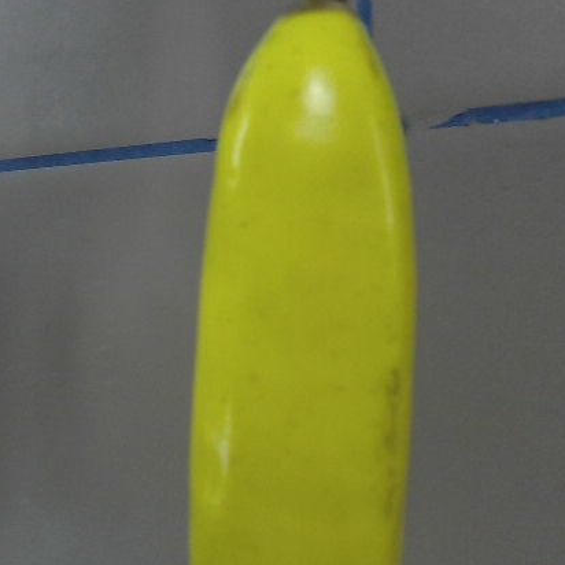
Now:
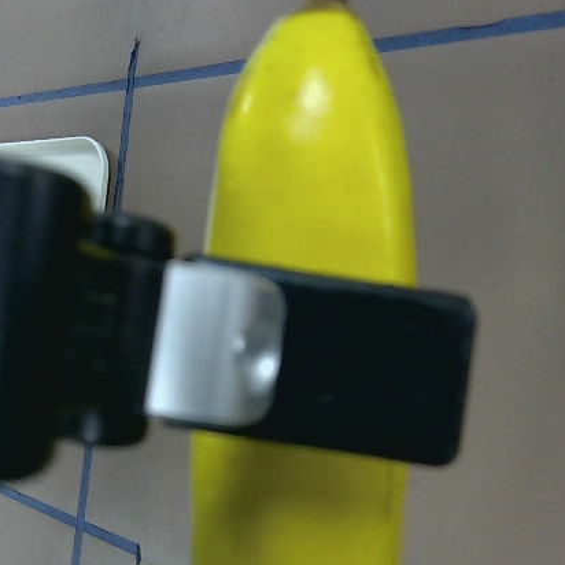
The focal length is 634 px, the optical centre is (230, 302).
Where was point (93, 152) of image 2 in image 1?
out of view
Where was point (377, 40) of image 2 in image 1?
[137, 146]
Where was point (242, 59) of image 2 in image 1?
[20, 157]
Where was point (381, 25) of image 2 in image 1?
[139, 132]
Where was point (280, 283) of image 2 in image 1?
moved
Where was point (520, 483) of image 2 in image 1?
hidden
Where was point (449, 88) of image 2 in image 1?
[199, 193]
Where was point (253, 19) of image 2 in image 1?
[27, 120]
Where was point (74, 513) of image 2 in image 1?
out of view
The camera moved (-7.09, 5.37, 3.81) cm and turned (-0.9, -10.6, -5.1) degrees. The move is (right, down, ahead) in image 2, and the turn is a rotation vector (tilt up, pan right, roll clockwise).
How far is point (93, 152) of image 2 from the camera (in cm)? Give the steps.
Same point in image 1: out of view, so can't triangulate
Depth by eye ≈ 58.3 cm
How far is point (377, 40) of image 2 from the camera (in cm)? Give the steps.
Same point in image 1: (137, 146)
Lens distortion: small
Without the rotation = (137, 146) rotated by (0.9, 10.6, 5.1) degrees = (269, 134)
Shift in x = 269 − 377 = -108 px
Pixels from centre = 269 − 230 = 39 px
Depth = (focal length × move right − pixels from centre × move ahead) ÷ shift = (634 × (-7.09) − 39 × 3.81) ÷ (-108) = (-4495.06 − 148.59) ÷ (-108) = -4643.65 ÷ (-108) = 43.0 cm
